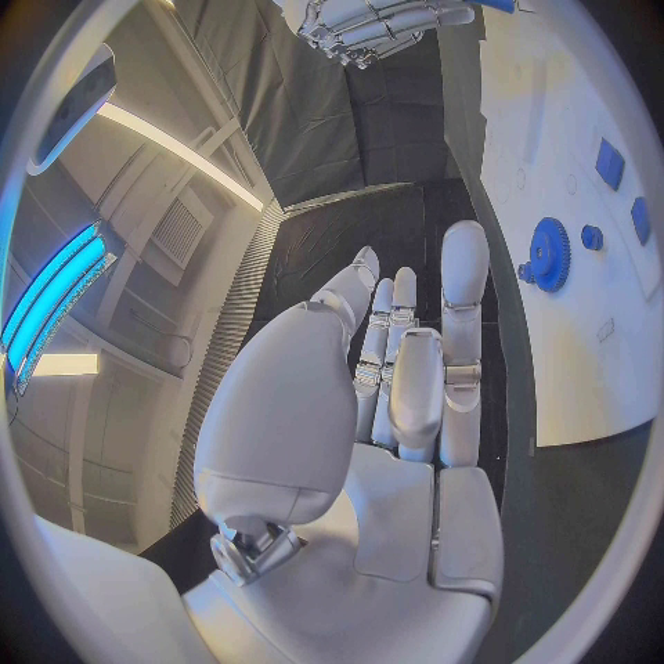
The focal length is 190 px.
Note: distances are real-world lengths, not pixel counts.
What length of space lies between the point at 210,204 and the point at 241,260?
0.704m

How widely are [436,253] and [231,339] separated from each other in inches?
52.35

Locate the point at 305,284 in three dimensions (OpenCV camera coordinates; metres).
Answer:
(-0.166, -0.214, 1.027)

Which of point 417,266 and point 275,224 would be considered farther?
point 275,224

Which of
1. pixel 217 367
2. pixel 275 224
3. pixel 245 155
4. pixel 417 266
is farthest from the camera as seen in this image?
pixel 245 155

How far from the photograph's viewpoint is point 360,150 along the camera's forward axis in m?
0.917

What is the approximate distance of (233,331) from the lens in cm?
125.3

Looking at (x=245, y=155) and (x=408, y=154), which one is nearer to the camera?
(x=408, y=154)

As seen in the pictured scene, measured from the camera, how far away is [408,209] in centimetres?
92.7

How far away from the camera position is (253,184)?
1986mm

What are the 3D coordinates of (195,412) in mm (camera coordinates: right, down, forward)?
(-1060, 492, 1159)

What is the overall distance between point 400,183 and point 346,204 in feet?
1.223

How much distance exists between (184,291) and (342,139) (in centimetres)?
162.9

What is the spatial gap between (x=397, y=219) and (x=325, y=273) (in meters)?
0.465

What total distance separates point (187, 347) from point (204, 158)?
1293 mm

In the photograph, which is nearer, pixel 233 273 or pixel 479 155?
pixel 479 155

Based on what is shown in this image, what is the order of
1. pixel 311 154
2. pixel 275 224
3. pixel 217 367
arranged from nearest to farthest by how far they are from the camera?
pixel 311 154 → pixel 217 367 → pixel 275 224

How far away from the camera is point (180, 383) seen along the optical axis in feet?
4.174

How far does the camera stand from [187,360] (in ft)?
4.399

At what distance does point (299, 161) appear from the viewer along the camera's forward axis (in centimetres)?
101.5

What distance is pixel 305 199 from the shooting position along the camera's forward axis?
4.149 feet

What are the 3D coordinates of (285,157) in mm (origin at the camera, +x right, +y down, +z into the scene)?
(-318, -907, 998)

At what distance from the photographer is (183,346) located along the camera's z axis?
4.395 feet
